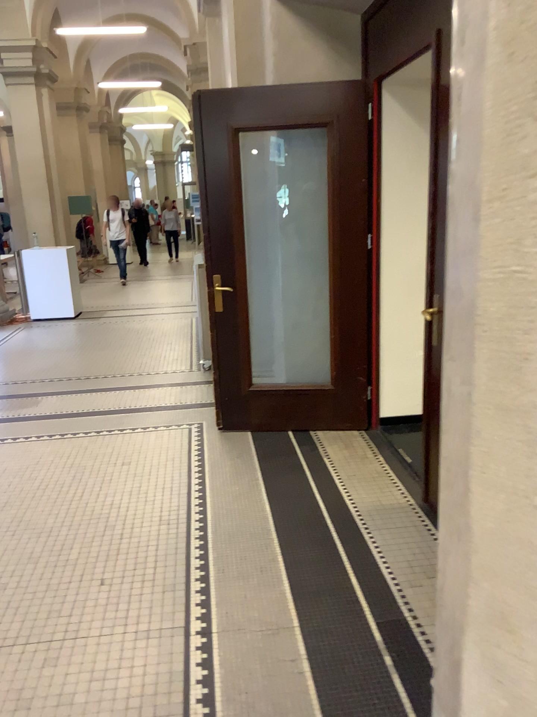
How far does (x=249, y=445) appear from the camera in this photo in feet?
12.6

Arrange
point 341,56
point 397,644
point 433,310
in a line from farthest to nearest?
point 341,56
point 397,644
point 433,310

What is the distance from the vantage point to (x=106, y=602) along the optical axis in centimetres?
236

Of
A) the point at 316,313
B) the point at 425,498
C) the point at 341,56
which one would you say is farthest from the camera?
the point at 316,313

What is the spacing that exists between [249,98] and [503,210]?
10.5ft

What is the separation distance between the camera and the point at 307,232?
390cm

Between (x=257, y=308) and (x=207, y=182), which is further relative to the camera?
(x=257, y=308)

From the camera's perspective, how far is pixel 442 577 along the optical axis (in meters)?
1.49

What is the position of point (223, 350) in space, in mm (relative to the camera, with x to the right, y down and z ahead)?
(-300, -41, 3879)

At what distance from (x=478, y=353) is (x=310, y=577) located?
6.26 feet

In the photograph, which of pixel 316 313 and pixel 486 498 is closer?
pixel 486 498

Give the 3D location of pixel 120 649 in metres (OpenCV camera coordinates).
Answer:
(-0.53, 1.04, 2.11)

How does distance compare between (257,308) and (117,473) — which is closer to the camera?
(117,473)

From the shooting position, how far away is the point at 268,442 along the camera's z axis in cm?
386

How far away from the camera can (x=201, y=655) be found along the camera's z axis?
206cm

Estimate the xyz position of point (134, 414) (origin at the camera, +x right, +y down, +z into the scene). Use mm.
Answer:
(-1023, 439, 4480)

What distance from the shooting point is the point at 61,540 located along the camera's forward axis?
2.81 m

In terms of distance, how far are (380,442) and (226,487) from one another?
3.75 feet

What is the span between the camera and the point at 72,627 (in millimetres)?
2229

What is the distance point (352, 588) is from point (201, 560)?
2.21ft

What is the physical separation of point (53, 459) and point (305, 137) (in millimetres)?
2583

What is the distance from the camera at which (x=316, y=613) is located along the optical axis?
2.25m

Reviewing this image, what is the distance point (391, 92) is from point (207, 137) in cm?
112
